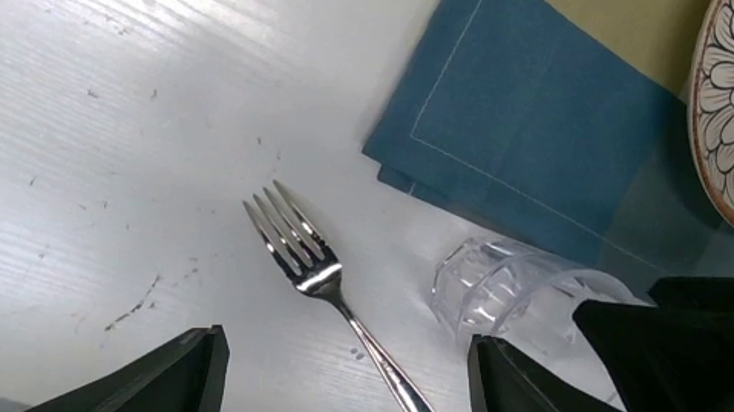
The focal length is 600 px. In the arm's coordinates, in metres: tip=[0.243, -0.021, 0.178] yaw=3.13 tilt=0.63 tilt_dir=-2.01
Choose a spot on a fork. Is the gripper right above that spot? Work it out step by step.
Fork: pixel (337, 304)
Where the gripper would land: (262, 210)
Error right in the image ~ 0.037 m
Error up in the image ~ -0.053 m
Image right, in the arm's axes = (cos(yaw), sin(yaw)) = (cos(3.13), sin(3.13)) = (-1.000, 0.012)
Image up, in the arm's axes = (-sin(yaw), cos(yaw)) = (-0.012, -1.000)
Move = error right * image right + error up * image up = 0.037 * (-1.000, 0.012) + (-0.053) * (-0.012, -1.000) = (-0.036, 0.053) m
New position = tip + move = (0.243, -0.021) + (-0.036, 0.053) = (0.207, 0.032) m
Length of the move = sqrt((-0.036)**2 + 0.053**2) = 0.064 m
Lined up (within 0.02 m)? 0.064 >= 0.02, so no
